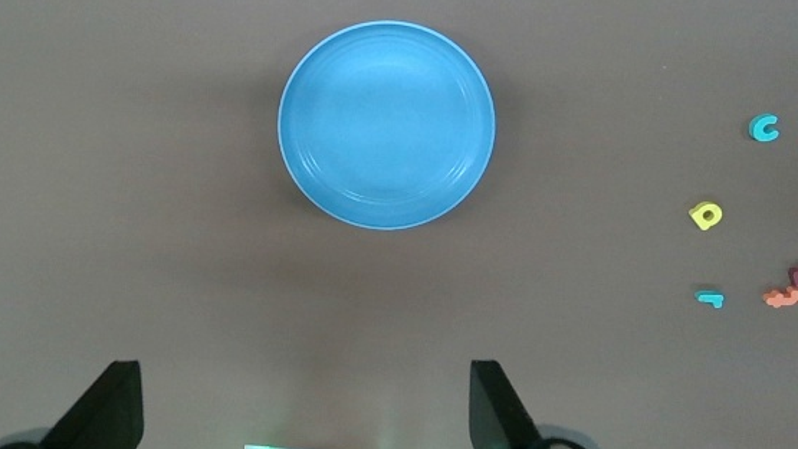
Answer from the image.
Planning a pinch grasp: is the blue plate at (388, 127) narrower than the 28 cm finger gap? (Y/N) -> Y
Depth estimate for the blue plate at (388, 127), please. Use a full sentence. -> From the viewpoint of this photo, the blue plate at (388, 127) is 528 mm away.
